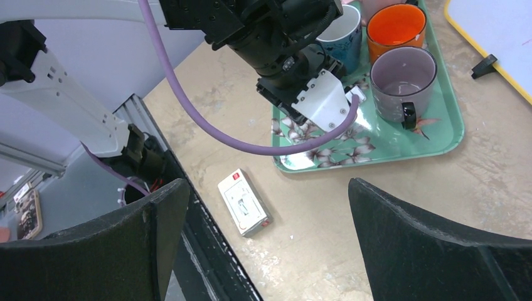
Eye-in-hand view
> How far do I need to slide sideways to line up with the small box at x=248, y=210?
3.6 centimetres left.
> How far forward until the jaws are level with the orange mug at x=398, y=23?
The orange mug at x=398, y=23: 37.6 centimetres.
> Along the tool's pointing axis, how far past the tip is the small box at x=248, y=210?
Roughly 13.2 centimetres ahead of the tips.
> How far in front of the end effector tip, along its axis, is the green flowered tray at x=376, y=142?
Something like 21.6 centimetres.
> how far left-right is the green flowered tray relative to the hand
Roughly 17.6 centimetres right.
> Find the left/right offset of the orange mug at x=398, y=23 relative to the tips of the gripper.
It comes to 21.6 centimetres right.
